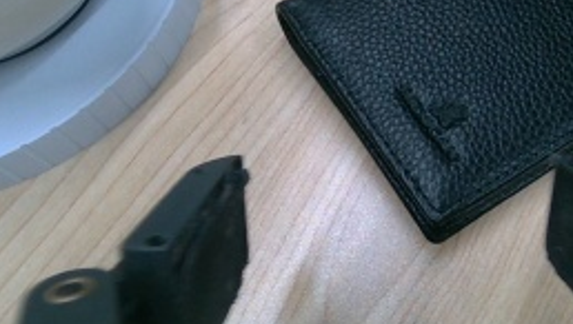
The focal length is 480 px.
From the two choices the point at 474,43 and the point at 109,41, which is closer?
the point at 474,43

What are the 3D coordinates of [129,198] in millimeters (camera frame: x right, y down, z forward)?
(-49, 12, 160)

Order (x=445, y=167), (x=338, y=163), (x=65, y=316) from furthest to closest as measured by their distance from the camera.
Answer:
1. (x=338, y=163)
2. (x=445, y=167)
3. (x=65, y=316)

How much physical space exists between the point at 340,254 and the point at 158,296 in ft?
0.25

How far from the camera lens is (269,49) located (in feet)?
0.57

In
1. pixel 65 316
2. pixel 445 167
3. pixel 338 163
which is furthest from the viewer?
pixel 338 163

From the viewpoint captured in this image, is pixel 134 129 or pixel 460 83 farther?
pixel 134 129

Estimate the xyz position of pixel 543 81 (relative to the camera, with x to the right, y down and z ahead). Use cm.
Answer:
(7.6, -2.4, 13.4)

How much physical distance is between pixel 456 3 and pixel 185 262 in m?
0.12

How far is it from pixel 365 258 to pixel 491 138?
0.05 metres

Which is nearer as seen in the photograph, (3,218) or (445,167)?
(445,167)

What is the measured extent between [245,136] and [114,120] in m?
0.04

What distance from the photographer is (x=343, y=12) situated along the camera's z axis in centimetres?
15.6

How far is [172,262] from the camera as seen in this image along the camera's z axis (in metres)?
0.07

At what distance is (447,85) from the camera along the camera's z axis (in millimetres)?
139

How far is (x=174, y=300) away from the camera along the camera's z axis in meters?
0.07

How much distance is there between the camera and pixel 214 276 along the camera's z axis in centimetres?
8.5

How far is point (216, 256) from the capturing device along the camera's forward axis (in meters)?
0.09

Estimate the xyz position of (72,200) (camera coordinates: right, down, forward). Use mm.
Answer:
(-68, 12, 163)

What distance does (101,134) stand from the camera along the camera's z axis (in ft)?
0.56

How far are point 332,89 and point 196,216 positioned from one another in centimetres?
8.2

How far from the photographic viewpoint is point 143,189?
16.0cm

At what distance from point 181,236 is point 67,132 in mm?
105
